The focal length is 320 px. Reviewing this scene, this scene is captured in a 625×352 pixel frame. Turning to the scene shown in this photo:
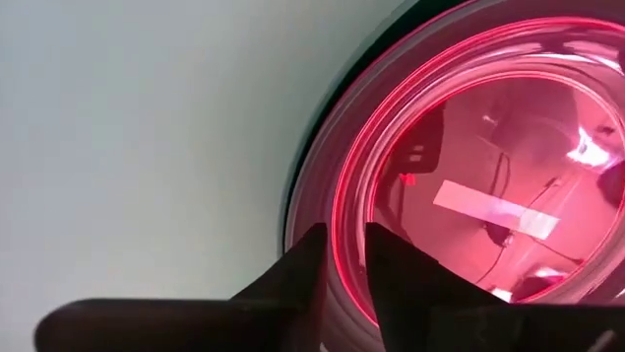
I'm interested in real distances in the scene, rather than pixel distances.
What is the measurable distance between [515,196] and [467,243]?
0.096ft

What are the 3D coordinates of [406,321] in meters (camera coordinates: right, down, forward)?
(0.020, 0.032, 0.068)

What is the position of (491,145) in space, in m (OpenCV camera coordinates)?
(0.075, -0.013, 0.132)

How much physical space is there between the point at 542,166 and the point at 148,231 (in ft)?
0.599

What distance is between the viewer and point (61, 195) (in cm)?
14.5

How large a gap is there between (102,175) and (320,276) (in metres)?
0.122

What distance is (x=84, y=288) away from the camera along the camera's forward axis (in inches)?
6.41

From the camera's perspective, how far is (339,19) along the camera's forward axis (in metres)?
0.123

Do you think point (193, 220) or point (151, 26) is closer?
point (151, 26)

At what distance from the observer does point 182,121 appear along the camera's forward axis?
5.40 inches

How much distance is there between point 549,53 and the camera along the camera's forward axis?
12.1 centimetres

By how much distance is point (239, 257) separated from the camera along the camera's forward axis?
0.533ft

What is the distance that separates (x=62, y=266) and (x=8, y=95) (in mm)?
83

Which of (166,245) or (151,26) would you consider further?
(166,245)

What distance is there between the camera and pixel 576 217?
0.143 metres

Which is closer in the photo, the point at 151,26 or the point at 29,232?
the point at 151,26

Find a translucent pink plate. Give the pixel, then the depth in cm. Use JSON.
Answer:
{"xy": [489, 186], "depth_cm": 13.8}

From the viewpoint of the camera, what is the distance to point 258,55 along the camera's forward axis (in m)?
0.129
